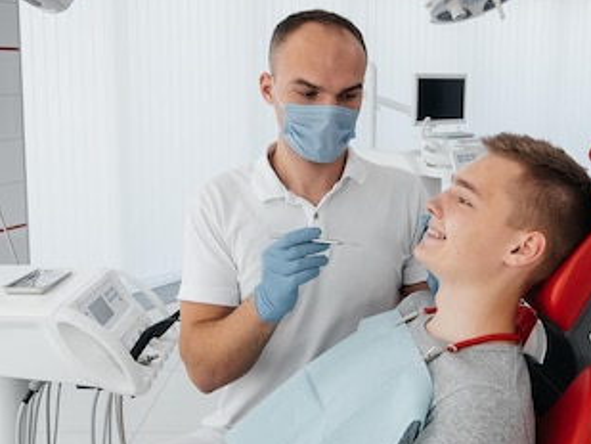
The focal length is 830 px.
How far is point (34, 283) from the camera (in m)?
1.63
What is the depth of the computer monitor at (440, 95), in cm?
483.6
